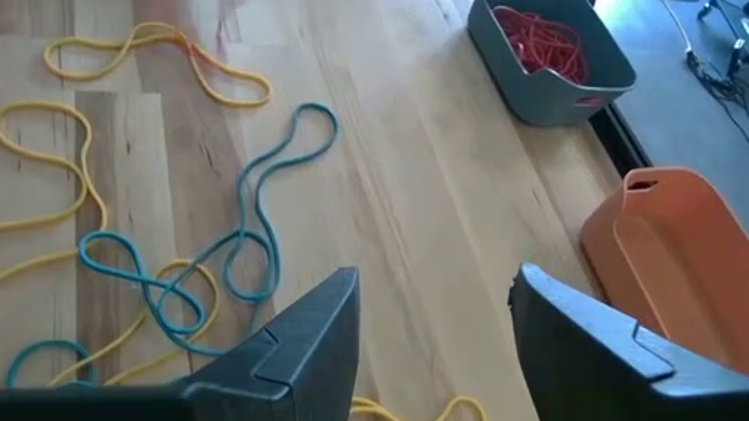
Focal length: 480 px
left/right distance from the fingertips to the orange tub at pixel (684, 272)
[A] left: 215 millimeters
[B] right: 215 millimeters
[B] right: 215 millimeters
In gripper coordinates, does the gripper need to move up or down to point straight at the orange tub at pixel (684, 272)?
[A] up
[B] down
[B] down
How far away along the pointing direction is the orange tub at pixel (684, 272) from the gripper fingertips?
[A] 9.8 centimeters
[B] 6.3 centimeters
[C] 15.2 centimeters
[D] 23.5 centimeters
[D] 23.5 centimeters
